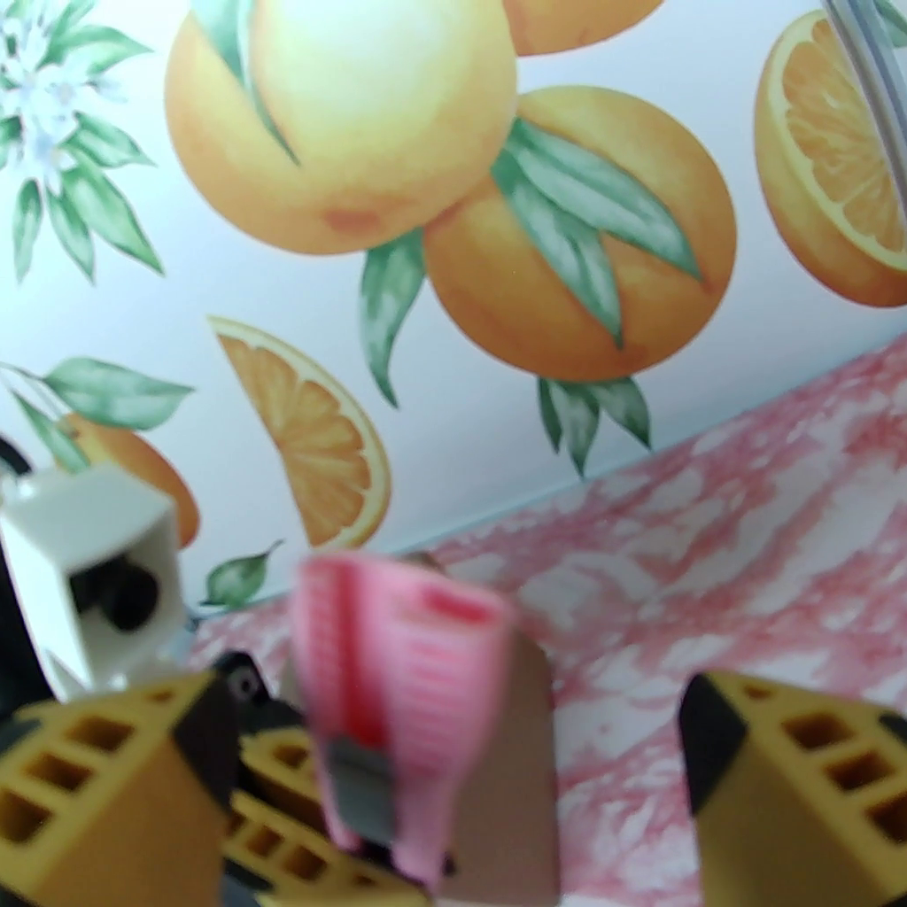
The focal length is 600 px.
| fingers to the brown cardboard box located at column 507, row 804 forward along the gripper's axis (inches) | 4 |
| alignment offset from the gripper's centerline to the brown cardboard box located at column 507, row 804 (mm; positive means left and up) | [-29, -271] |
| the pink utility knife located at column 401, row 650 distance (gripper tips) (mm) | 22 |
